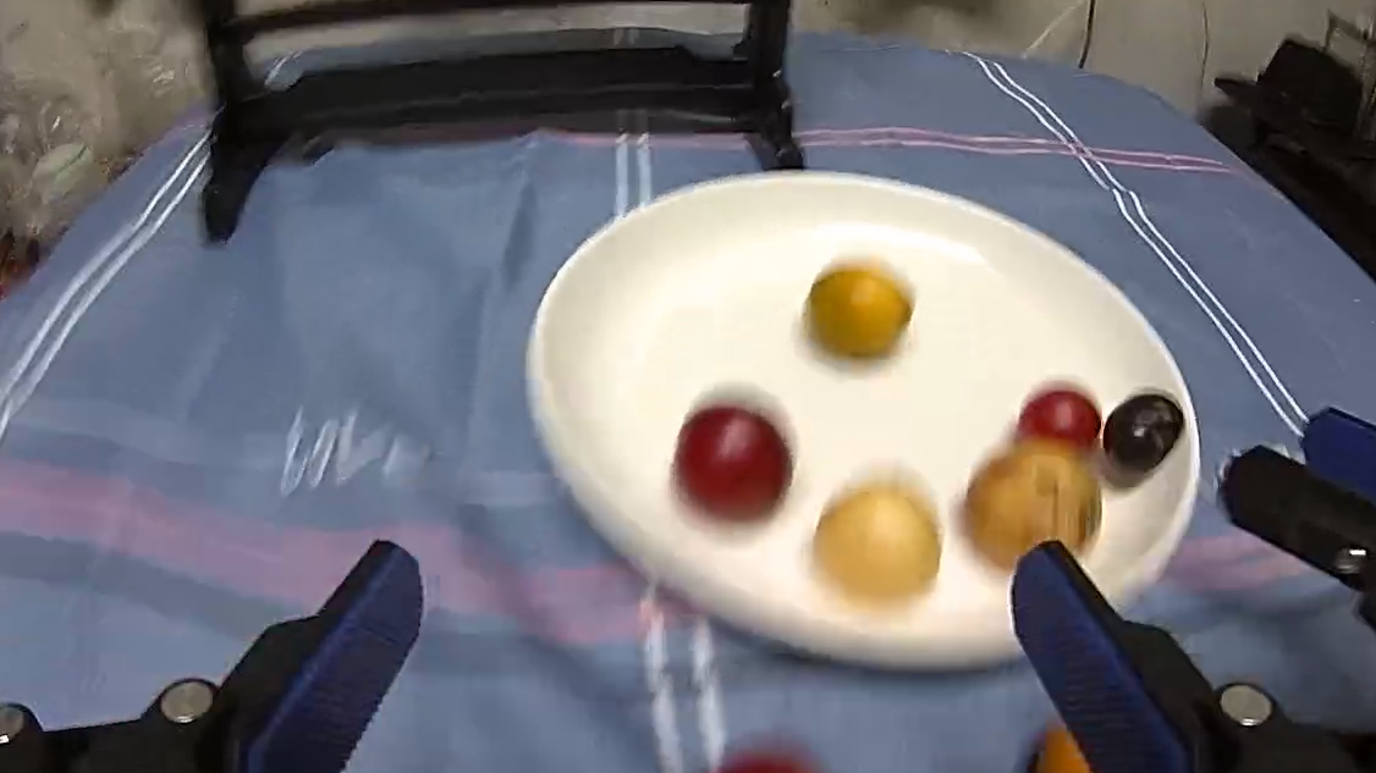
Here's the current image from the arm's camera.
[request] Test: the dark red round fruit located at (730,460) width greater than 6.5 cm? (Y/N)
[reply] N
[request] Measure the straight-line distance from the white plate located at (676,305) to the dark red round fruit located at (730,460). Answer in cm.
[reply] 11.5 cm
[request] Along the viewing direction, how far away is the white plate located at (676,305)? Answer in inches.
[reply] 12.6 in
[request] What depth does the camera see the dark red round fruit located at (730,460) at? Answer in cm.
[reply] 21.8 cm
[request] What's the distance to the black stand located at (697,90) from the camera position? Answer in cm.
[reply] 45.0 cm
